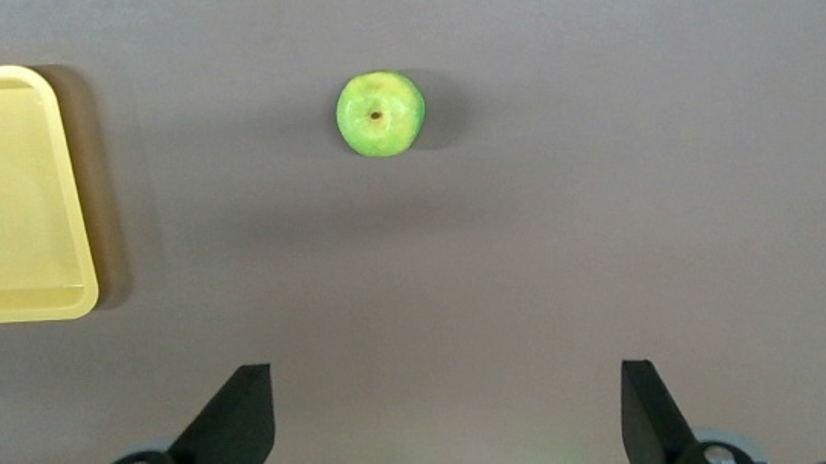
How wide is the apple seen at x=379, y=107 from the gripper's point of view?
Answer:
7.7 cm, roughly.
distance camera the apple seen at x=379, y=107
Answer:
About 52.4 cm from the camera.
